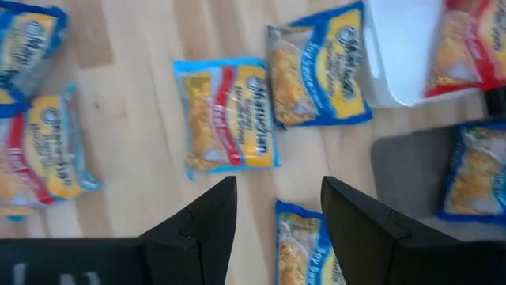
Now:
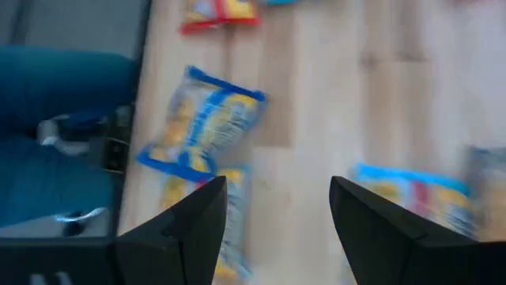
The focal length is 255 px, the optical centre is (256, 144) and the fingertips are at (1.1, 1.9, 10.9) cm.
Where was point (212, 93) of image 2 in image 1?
out of view
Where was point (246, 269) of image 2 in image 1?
[94, 184]
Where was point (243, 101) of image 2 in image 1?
[37, 20]
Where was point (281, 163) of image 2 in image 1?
[105, 80]
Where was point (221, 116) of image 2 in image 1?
[15, 41]
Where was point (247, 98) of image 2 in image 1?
[41, 16]
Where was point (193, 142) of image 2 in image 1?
out of view
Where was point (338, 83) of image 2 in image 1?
out of view
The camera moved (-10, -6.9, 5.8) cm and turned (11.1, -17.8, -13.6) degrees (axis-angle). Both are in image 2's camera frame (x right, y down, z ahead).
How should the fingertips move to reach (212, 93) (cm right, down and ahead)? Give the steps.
Same point in image 1: out of view, so can't triangulate
Estimated depth ~ 32.8 cm
Right of the camera = (x - centre x) * depth / focal length = (212 - 256) * 32.8 / 255 = -5.7 cm
Down from the camera = (y - centre y) * depth / focal length = (93 - 144) * 32.8 / 255 = -6.6 cm
Offset = (right, down, depth) - fingertips = (-5.7, -6.6, 32.8) - (1.1, 1.9, 10.9) = (-6.8, -8.5, 21.9) cm
Between the fingers? no
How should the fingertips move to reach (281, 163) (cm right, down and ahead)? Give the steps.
Same point in image 1: (105, 80)
Lens distortion: small
With the camera's turn undone = (105, 80) rotated by (-11.1, 17.8, 13.6) degrees = (211, 115)
Disparity in x = 211 - 281 = -70 px
Pixels from centre = 211 - 256 = -45 px
Depth = (focal length * move right - pixels from centre * move ahead) / disparity = (255 * (-10) - (-45) * 5.8) / (-70) = (-2550 - (-261)) / (-70) = -2289 / (-70) = 32.7 cm
Right of the camera = (x - centre x) * depth / focal length = (281 - 256) * 32.7 / 255 = 3.2 cm
Down from the camera = (y - centre y) * depth / focal length = (163 - 144) * 32.7 / 255 = 2.4 cm
Offset = (right, down, depth) - fingertips = (3.2, 2.4, 32.7) - (1.1, 1.9, 10.9) = (2.1, 0.5, 21.8) cm
Between the fingers? no
